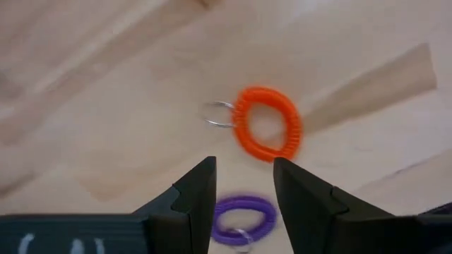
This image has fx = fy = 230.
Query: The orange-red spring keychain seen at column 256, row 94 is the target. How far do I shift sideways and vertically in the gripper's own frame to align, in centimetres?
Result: Move 0.9 centimetres to the right and 2.5 centimetres up.
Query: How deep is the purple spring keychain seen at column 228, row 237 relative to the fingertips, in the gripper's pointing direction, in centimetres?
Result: Close to 6.1 centimetres.
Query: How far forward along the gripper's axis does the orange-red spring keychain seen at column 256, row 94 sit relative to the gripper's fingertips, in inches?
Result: 2.2 inches or so.
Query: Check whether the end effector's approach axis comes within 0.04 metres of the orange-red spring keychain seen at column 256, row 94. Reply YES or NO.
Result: YES
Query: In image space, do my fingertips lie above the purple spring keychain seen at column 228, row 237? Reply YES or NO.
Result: YES.
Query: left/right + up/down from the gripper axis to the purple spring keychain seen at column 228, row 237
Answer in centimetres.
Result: To center the purple spring keychain seen at column 228, row 237 on the tool axis, the gripper moves 1.0 centimetres to the left and 10.4 centimetres down.
